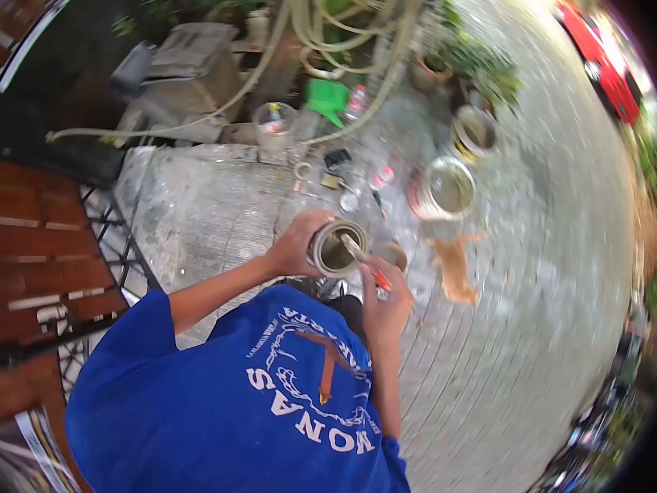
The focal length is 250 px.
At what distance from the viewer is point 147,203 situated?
1.287 meters

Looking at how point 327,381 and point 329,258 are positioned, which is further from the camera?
point 329,258

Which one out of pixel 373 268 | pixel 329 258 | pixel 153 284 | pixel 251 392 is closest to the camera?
pixel 251 392

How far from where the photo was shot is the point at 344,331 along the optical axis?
544 mm

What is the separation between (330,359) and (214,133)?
1.659 meters

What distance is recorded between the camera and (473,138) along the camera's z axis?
1.289 meters

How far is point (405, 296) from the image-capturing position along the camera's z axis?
1.054 feet

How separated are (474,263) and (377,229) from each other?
813 millimetres

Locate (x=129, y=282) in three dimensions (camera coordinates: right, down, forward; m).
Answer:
(-0.945, 0.177, 0.923)

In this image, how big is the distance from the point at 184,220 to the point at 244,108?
89.3cm

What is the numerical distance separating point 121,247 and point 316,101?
1.524 m

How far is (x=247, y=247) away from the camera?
1.475 m

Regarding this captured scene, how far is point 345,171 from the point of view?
5.105ft

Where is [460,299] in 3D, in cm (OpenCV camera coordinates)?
(82.5, 31.8, 138.6)

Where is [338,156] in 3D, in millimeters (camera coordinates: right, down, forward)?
(72, -573, 1552)

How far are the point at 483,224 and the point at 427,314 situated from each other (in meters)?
0.794

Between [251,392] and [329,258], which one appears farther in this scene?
[329,258]

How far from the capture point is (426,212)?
1.345 metres

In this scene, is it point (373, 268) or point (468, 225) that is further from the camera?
point (468, 225)

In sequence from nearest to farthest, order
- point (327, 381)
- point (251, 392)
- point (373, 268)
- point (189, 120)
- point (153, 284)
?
point (251, 392) → point (327, 381) → point (373, 268) → point (153, 284) → point (189, 120)

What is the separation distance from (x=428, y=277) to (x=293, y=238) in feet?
4.623

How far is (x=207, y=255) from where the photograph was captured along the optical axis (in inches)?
55.82

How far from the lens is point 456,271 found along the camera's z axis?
1284 mm
